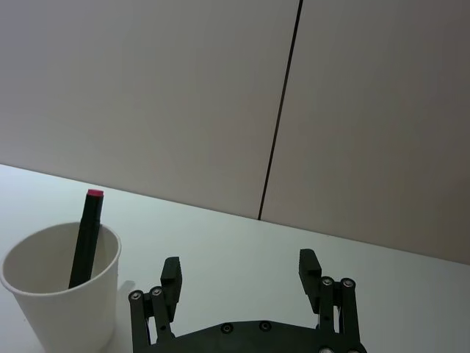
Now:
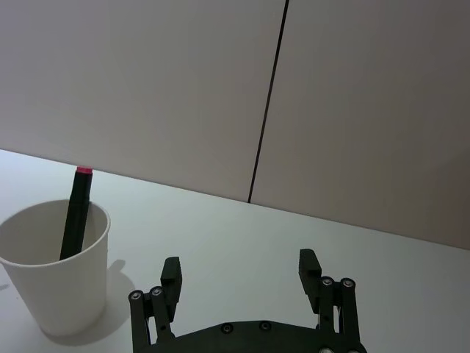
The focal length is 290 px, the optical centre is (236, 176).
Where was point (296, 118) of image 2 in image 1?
[307, 134]
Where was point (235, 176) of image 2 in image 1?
[245, 193]
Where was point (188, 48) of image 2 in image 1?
[197, 66]
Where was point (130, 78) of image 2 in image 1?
[139, 96]
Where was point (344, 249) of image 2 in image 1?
[359, 268]
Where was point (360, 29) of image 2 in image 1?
[372, 44]
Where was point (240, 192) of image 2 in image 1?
[250, 209]
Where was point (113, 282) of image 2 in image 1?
[122, 305]
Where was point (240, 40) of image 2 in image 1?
[250, 58]
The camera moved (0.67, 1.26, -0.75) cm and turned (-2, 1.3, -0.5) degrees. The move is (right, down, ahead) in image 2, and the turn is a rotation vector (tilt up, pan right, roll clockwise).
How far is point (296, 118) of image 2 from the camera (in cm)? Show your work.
Match in image 1: (307, 134)
Lens distortion: small
Corrected for the turn = (307, 134) rotated by (2, -1.3, 0.5) degrees = (301, 124)
Parallax in y = 124 − 118 = 6 px, too small to triangulate
Estimated depth ≈ 49.9 cm
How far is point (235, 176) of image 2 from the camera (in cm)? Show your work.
Match in image 1: (245, 193)
Lens distortion: small
Corrected for the turn = (245, 193) rotated by (2, -1.3, 0.5) degrees = (238, 183)
Parallax in y = 183 − 176 = 7 px, too small to triangulate
Estimated depth ≈ 57.7 cm
